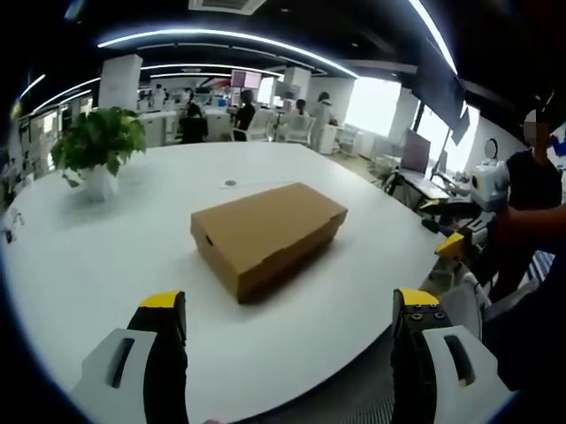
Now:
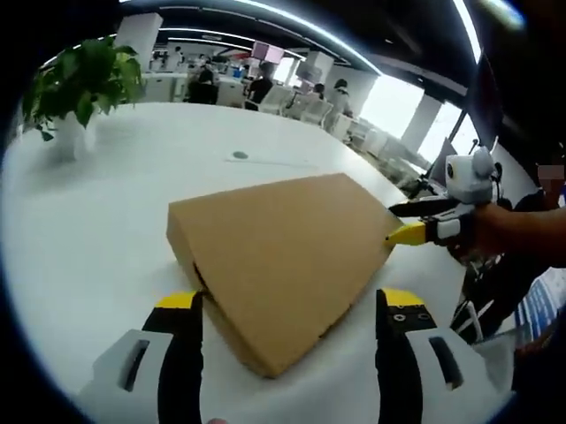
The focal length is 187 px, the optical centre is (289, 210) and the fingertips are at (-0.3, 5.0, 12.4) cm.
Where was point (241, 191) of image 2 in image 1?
[234, 202]
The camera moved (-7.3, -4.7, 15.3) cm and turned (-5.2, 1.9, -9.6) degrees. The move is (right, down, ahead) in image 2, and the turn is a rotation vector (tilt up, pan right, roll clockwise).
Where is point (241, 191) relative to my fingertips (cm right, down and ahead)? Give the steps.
Same point in image 1: (234, 202)
Lens distortion: too large to triangulate
Depth by eye ~ 17.6 cm
Right of the camera = (x - centre x) * depth / focal length = (241 - 289) * 17.6 / 187 = -4.5 cm
Down from the camera = (y - centre y) * depth / focal length = (191 - 210) * 17.6 / 187 = -1.8 cm
Offset = (right, down, depth) - fingertips = (-4.5, -1.8, 17.6) - (-0.3, 5.0, 12.4) = (-4.2, -6.8, 5.2) cm
Between the fingers? no
